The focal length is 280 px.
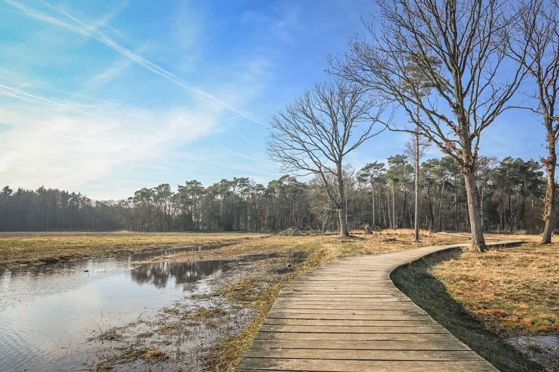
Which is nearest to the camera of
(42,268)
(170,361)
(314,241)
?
(170,361)

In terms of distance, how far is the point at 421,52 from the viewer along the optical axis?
13.2 metres

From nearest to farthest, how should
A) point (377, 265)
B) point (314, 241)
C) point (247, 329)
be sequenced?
1. point (247, 329)
2. point (377, 265)
3. point (314, 241)

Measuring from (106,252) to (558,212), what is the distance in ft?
171

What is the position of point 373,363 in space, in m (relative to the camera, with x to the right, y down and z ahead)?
(0.82, 1.56, 2.49)

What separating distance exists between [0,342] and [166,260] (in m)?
11.8

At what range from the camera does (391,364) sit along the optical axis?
8.07ft

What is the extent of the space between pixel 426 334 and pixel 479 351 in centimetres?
156

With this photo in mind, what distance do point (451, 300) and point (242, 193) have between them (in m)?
64.6

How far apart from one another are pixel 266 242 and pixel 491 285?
22468mm

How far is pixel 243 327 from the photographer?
17.5ft

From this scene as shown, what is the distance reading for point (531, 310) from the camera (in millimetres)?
5324

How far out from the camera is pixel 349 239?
66.9 feet

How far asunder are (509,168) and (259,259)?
130ft

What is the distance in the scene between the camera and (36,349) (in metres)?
4.85

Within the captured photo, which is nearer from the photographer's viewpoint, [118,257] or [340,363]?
[340,363]

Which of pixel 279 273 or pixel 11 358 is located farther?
pixel 279 273

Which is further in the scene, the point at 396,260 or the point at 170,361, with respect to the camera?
the point at 396,260

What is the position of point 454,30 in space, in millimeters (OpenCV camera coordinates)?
(7199, -6384, 11609)

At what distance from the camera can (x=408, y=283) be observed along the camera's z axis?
7.35 m

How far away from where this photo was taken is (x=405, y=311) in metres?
3.99

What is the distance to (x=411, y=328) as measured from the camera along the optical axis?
3.32 metres

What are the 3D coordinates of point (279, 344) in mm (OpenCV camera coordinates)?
(3, 1648, 2934)
